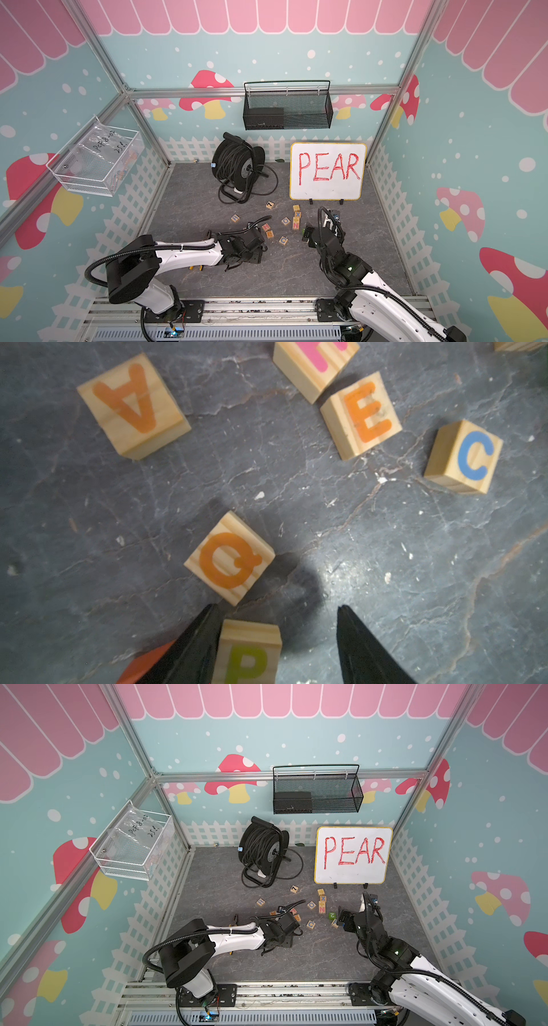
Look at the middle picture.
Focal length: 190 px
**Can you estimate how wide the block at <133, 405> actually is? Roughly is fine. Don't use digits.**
Thirty-one millimetres.

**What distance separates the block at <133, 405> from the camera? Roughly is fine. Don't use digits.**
Seventy-nine millimetres.

